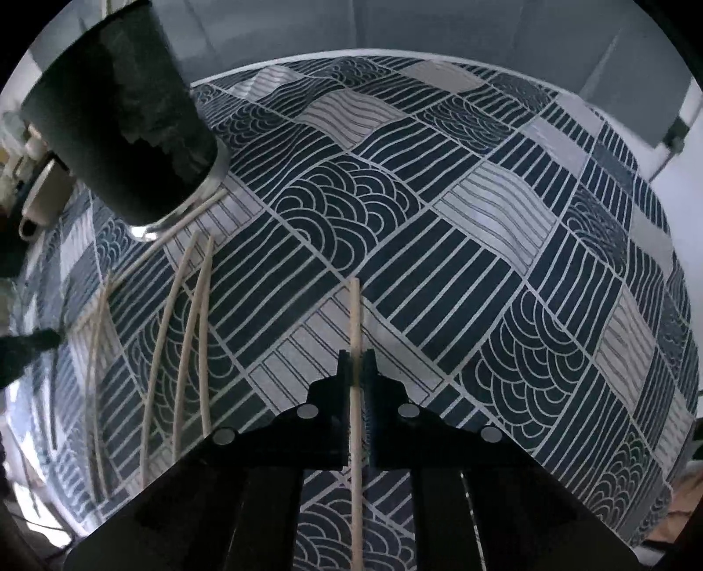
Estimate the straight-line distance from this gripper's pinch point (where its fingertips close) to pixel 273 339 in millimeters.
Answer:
44

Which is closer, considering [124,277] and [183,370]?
[183,370]

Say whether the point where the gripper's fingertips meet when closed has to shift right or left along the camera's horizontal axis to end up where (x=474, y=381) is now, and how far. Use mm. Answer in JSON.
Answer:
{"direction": "right", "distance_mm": 63}

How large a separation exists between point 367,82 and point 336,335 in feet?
0.84

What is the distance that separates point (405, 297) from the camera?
14.1 centimetres

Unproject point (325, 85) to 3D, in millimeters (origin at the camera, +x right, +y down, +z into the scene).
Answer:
(-25, -218, 222)

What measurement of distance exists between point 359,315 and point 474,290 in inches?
2.60

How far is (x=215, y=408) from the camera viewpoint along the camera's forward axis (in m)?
0.13

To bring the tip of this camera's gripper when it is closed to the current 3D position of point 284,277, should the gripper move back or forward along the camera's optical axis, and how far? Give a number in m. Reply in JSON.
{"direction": "forward", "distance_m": 0.021}

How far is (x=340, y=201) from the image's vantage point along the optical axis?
0.17 m

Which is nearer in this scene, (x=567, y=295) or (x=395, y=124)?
(x=567, y=295)

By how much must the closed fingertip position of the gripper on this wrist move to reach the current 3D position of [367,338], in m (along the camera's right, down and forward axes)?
(0.008, -0.013, 0.006)

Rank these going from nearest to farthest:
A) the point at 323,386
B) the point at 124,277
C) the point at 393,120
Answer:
1. the point at 323,386
2. the point at 124,277
3. the point at 393,120

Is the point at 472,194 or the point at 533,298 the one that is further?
the point at 472,194

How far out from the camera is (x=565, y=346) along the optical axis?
4.87 inches

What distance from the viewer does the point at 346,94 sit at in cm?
21.2

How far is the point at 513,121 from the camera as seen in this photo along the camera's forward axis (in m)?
0.19

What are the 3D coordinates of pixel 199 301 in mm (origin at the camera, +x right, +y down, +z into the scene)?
(-92, 5, 148)

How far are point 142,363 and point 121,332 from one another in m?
0.04

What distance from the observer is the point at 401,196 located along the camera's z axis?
0.16 metres

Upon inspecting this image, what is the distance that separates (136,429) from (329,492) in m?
0.14

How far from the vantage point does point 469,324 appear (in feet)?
0.44

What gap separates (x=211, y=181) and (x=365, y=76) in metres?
0.20

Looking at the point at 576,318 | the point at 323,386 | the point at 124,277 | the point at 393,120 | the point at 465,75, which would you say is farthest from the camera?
the point at 465,75

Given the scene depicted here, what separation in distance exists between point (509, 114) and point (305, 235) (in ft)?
0.81

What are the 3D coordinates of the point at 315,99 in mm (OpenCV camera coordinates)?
(-33, -188, 212)

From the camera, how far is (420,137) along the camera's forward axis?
7.26 inches
